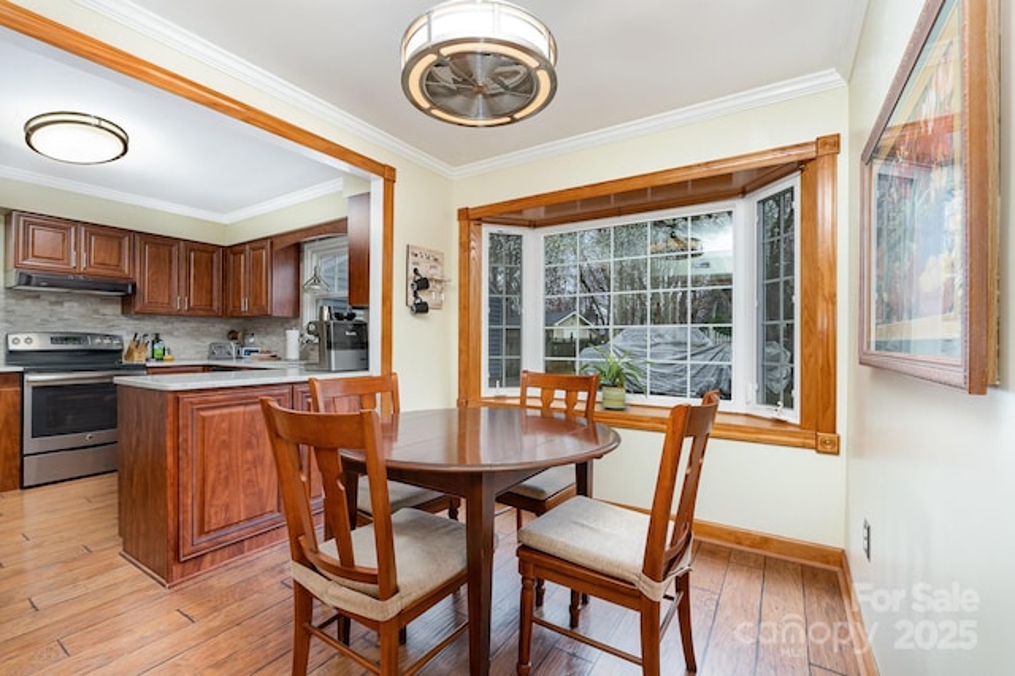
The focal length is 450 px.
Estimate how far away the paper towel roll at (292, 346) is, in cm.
459.0
